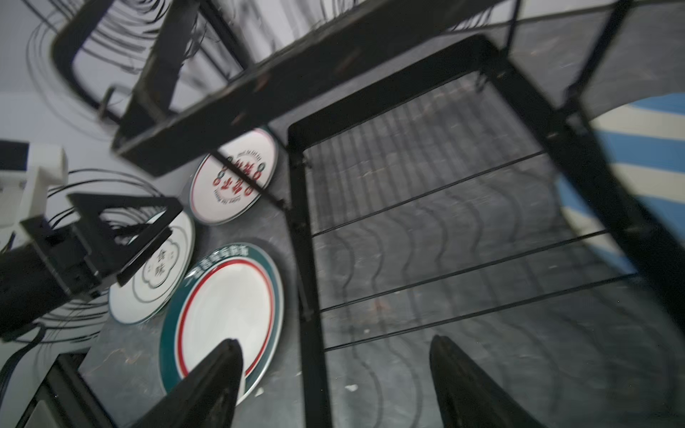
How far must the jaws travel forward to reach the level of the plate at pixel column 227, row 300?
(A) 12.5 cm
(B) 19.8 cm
B
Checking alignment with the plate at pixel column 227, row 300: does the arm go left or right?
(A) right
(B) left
B
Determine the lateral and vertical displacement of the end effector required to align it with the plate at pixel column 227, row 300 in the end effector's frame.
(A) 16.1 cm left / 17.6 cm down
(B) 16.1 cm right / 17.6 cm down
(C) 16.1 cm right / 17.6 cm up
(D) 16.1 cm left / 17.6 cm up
A
